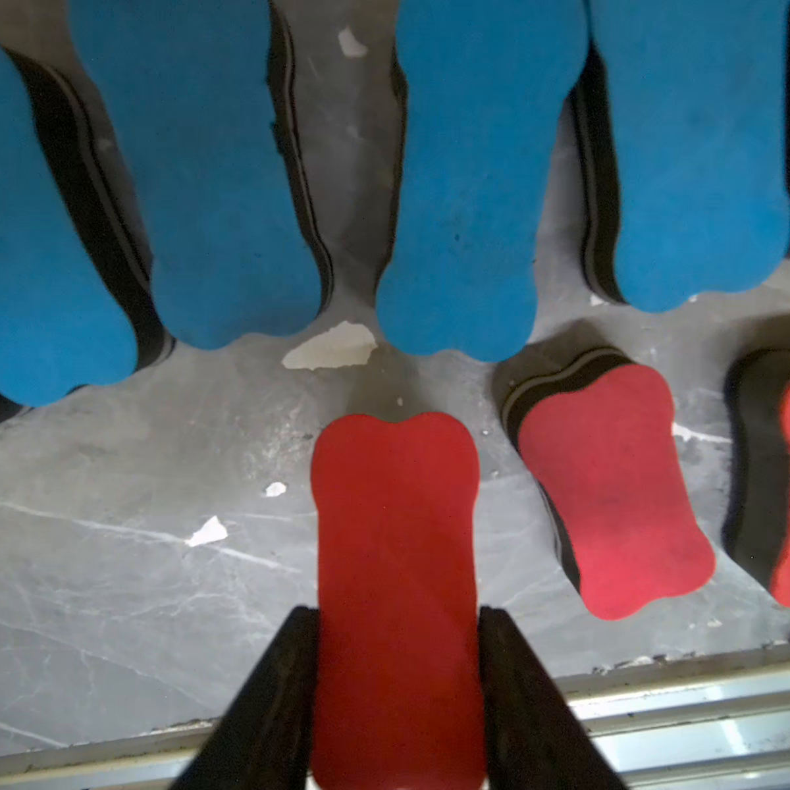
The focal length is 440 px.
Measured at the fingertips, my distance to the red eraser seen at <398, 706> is 16 mm.
